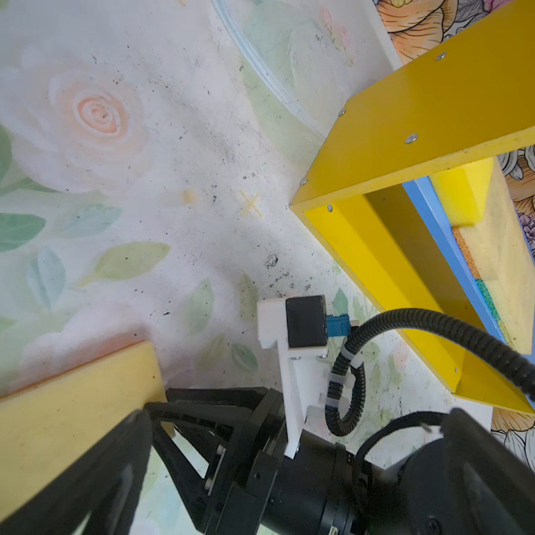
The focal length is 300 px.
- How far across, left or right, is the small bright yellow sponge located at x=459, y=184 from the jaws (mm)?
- My estimate is 133 millimeters right.
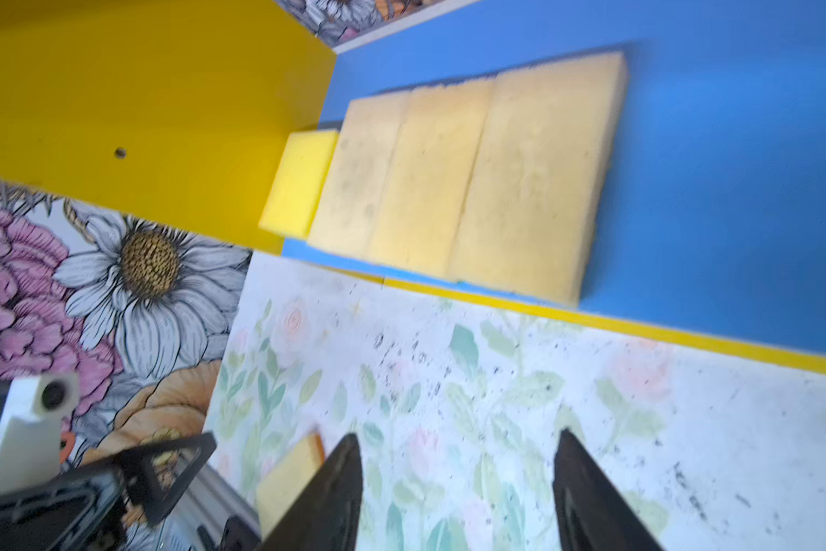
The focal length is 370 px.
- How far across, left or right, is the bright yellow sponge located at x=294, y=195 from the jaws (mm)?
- My estimate is 129 millimeters left.
